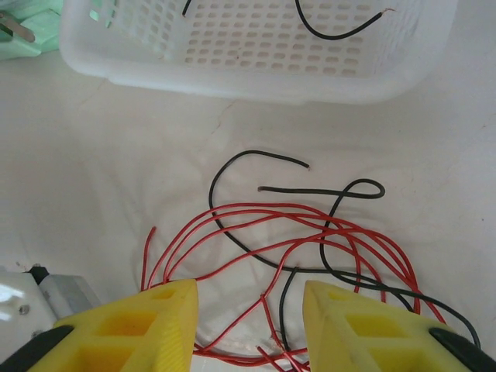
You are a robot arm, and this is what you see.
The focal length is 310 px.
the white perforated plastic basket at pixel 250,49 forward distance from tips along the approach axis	243 mm
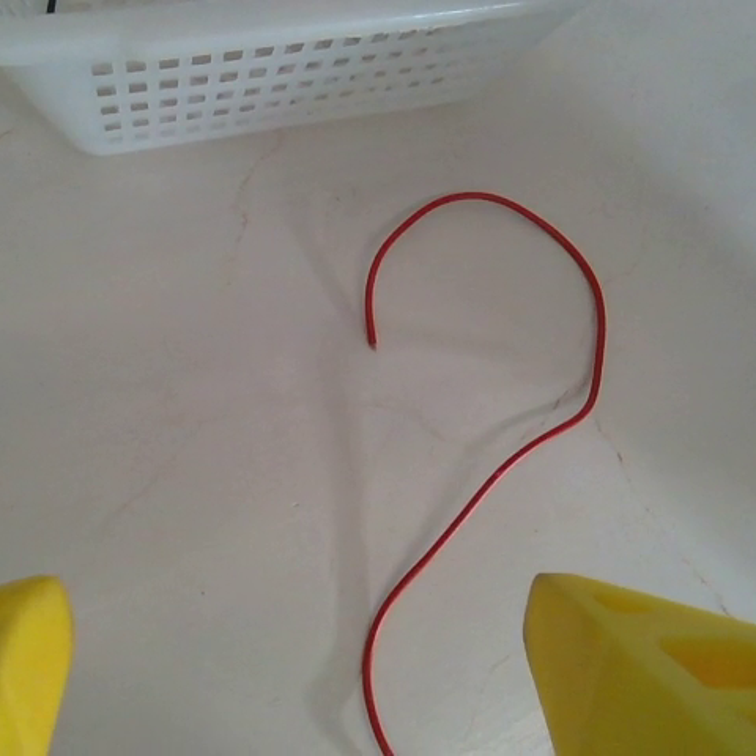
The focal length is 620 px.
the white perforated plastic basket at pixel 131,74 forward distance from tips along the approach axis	147 mm
